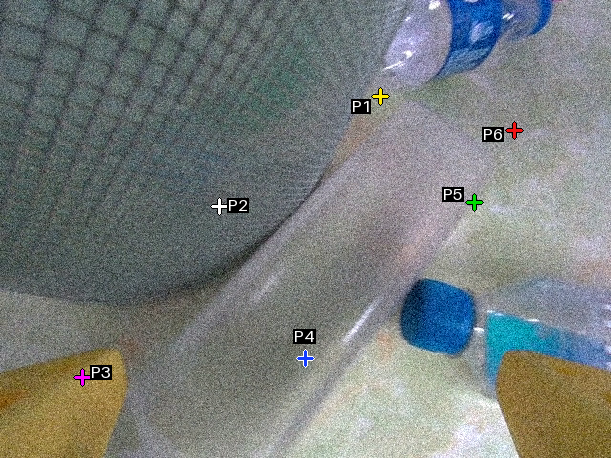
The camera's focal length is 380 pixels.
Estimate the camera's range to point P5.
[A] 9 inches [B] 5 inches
[A] 9 inches
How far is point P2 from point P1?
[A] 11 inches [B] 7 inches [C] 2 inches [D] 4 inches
[B] 7 inches
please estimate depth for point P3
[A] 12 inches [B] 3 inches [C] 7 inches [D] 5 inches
[B] 3 inches
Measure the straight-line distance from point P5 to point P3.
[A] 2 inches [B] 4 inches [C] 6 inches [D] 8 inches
[D] 8 inches
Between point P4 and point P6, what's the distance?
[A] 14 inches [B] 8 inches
[B] 8 inches
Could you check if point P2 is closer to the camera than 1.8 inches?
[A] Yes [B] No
[B] No
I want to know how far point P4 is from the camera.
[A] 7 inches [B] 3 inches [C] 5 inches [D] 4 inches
[C] 5 inches
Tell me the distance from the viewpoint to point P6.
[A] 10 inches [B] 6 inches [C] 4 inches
[A] 10 inches
